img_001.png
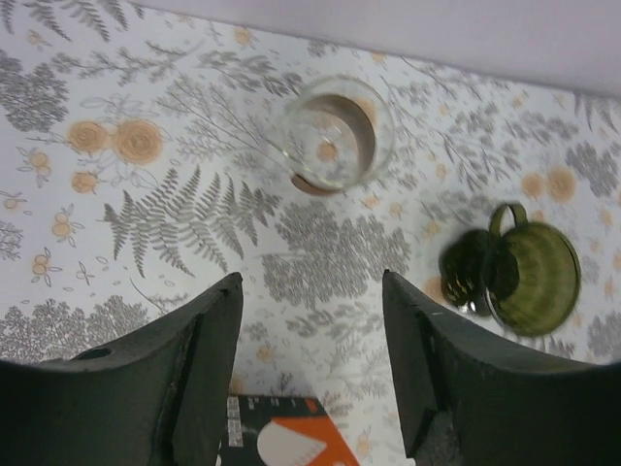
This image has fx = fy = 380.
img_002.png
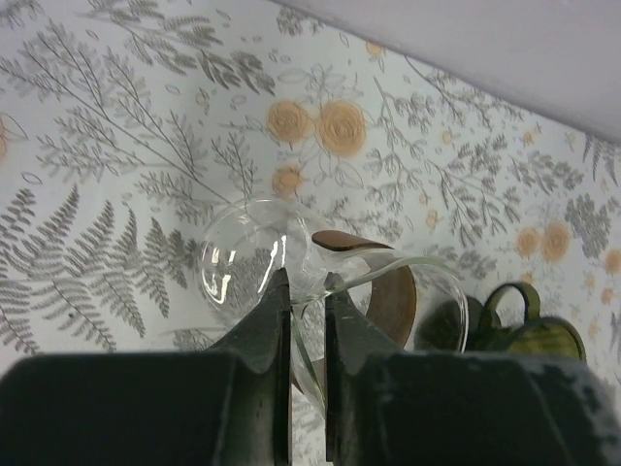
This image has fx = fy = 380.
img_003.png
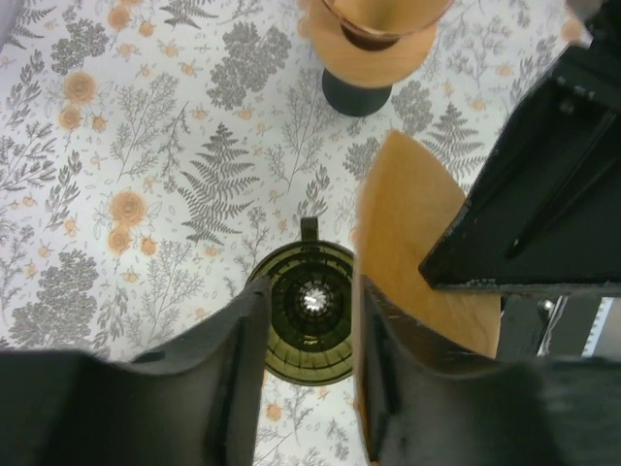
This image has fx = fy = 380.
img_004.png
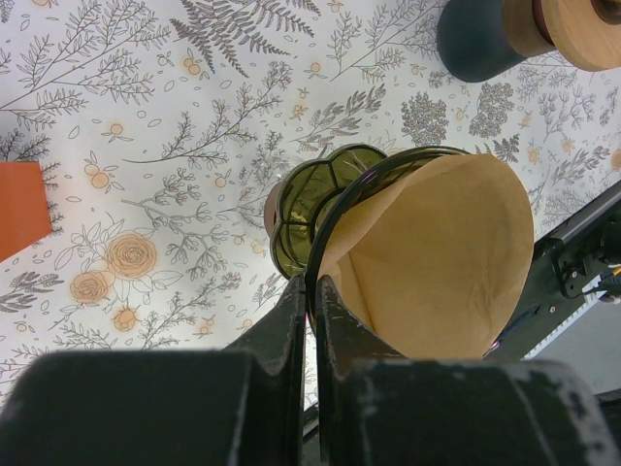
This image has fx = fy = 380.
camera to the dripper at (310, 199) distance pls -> 16.8 centimetres
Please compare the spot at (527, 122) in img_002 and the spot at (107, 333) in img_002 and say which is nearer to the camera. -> the spot at (107, 333) in img_002
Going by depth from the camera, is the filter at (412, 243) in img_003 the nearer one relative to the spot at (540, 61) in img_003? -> yes
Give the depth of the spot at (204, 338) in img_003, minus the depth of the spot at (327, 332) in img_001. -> -29.1 centimetres
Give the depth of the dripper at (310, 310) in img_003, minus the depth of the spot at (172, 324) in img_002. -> 11.7 centimetres
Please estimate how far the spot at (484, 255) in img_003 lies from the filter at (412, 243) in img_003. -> 3.3 centimetres
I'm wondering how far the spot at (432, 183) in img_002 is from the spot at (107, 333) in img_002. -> 25.5 centimetres
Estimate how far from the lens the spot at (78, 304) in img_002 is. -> 21.5 centimetres
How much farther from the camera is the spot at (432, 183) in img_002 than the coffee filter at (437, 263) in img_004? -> 11.8 centimetres
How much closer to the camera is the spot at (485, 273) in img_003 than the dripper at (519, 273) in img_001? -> 27.0 centimetres
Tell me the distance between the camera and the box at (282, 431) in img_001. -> 29.6 centimetres
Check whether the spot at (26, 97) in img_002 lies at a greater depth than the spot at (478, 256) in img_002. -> no
